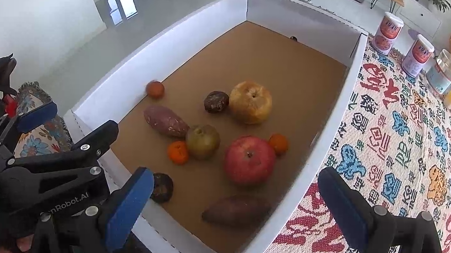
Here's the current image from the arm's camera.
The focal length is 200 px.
- For my lab report, what is the width of the red apple at (x=250, y=160)?
- Roughly 2.3 inches.
- How far into the scene is the red apple at (x=250, y=160), counting from the camera?
- 8.5 inches, roughly.
- I'd like to know the width of the yellow apple at (x=250, y=102).
- Something like 2.4 inches.
- Work out which of the green pear and the white-walled cardboard box is closer to the camera.
- I'd say the green pear.
